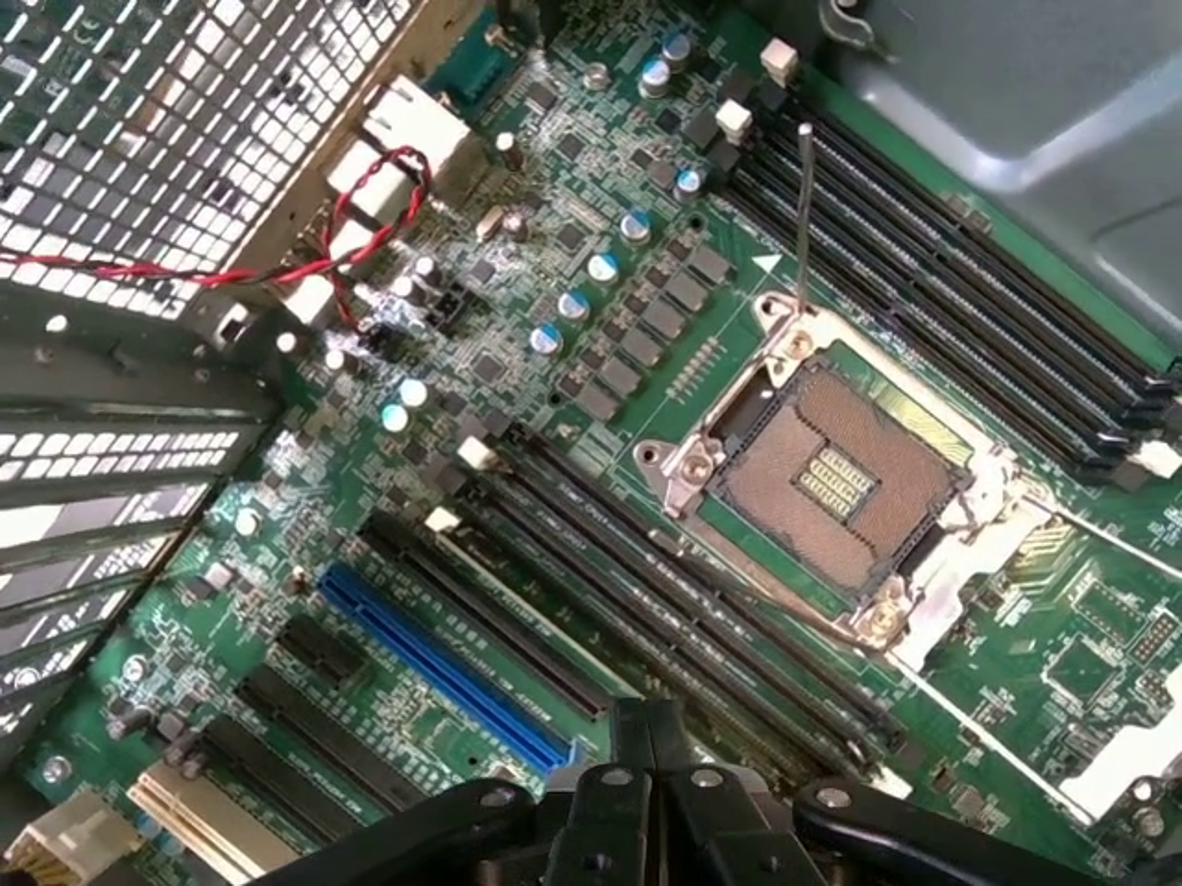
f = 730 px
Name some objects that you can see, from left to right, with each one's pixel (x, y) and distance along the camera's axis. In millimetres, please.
- white plastic connector: [72, 844]; 206 mm
- white plastic connector: [209, 824]; 211 mm
- black PCIe slot: [265, 689]; 216 mm
- black PCIe slot: [325, 822]; 219 mm
- black RAM slot: [325, 654]; 212 mm
- black PCIe slot: [390, 539]; 210 mm
- blue PCIe slot: [532, 742]; 209 mm
- blue and silver capacitor: [547, 338]; 208 mm
- blue and silver capacitor: [573, 305]; 207 mm
- blue and silver capacitor: [603, 268]; 207 mm
- blue and silver capacitor: [636, 226]; 207 mm
- blue and silver capacitor: [654, 82]; 206 mm
- blue and silver capacitor: [676, 48]; 205 mm
- blue and silver capacitor: [689, 183]; 206 mm
- white plastic connector: [734, 119]; 194 mm
- white plastic connector: [780, 59]; 193 mm
- black PCIe slot: [861, 226]; 211 mm
- black PCIe slot: [1035, 299]; 205 mm
- green computer motherboard: [1073, 641]; 212 mm

